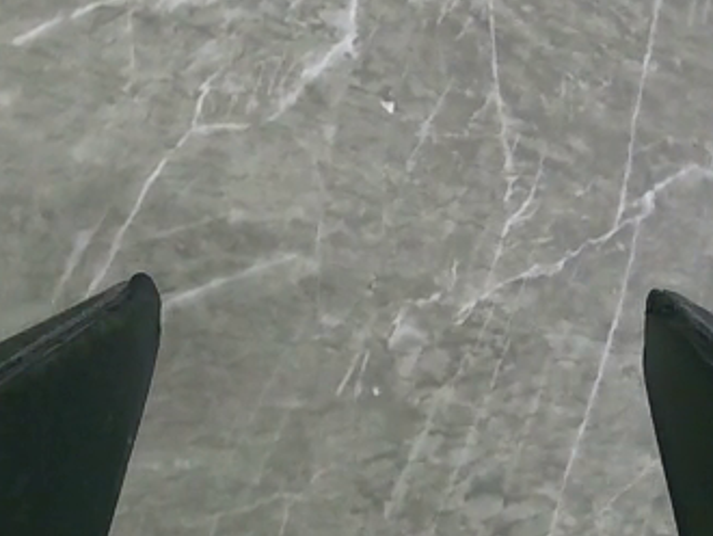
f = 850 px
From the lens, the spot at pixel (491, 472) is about 46 centimetres away.
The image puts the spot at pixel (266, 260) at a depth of 41 centimetres.
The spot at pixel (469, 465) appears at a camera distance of 45 centimetres.
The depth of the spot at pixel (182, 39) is 41 centimetres.
